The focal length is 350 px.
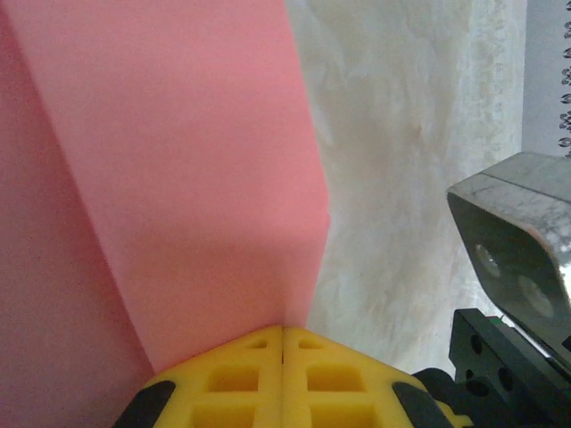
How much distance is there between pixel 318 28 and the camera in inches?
4.37

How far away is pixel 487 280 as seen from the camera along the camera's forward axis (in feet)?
0.323

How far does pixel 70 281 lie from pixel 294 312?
2.28 inches

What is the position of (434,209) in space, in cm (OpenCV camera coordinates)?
(9.0, -0.5, 20.5)

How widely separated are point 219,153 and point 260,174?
12 millimetres

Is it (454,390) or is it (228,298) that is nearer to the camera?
(228,298)

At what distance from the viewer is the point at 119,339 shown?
2.62 inches

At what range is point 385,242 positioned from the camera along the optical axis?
0.157 m

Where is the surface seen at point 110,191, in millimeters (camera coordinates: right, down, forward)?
(-29, -4, 61)

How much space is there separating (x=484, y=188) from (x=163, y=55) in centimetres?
7.7

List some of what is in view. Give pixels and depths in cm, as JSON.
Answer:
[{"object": "paper", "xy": [178, 178], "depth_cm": 6.8}]

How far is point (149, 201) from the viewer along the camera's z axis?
6.5 centimetres

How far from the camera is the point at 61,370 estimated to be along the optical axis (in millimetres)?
60

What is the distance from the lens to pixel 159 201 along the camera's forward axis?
0.217 ft

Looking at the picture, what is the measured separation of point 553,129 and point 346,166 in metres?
0.526

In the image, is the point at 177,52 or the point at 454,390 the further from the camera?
the point at 454,390

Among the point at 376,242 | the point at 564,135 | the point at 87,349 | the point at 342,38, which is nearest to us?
the point at 87,349

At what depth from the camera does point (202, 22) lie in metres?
0.068
